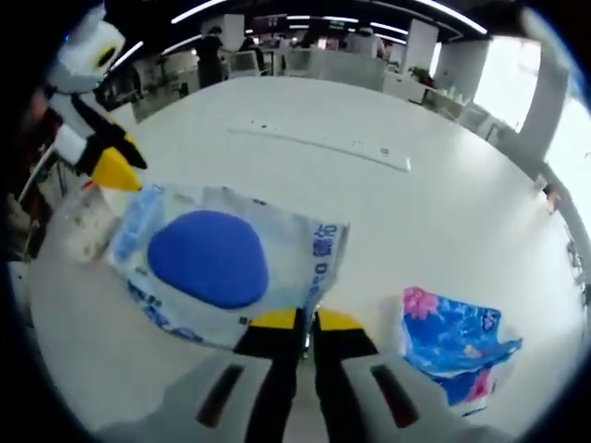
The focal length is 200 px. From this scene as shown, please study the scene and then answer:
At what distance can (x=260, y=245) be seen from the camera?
14.1cm

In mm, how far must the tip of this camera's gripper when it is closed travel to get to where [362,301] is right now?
32

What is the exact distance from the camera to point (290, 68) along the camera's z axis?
1811 millimetres

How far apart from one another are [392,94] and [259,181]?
2829mm

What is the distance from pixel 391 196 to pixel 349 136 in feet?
0.47

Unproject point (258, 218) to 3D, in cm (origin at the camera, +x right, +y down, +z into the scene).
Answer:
(-3.8, -0.5, 15.7)

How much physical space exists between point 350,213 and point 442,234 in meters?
0.11

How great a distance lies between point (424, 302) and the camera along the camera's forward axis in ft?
0.37

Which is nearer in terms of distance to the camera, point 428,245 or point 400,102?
point 428,245

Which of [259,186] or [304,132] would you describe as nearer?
[259,186]

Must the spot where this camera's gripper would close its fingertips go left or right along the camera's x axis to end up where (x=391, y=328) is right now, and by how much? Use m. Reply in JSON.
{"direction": "right", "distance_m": 0.052}

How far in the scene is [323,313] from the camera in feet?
0.30

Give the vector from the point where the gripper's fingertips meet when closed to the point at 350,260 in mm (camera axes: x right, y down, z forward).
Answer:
(26, -26, 23)

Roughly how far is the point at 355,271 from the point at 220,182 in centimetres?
17.0

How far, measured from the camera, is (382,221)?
7.02 inches

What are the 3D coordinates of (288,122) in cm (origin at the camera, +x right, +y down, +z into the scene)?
(-2.7, -18.0, 30.9)

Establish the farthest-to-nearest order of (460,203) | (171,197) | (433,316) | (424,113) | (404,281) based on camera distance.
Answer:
(424,113)
(460,203)
(171,197)
(404,281)
(433,316)

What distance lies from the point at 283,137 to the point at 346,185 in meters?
0.13

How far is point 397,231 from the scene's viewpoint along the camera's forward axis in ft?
0.56

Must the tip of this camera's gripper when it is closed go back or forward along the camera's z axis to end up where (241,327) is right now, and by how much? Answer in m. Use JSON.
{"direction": "back", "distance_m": 0.023}

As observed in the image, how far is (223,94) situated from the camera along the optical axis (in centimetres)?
47.5

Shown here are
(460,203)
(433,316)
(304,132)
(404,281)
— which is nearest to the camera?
(433,316)

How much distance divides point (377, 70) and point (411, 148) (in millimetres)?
861

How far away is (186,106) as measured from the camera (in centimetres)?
42.2

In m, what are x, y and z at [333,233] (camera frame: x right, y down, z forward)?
(0.022, 0.008, 0.145)

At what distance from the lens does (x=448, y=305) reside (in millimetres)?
112

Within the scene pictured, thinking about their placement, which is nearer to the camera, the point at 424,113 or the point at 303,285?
the point at 303,285
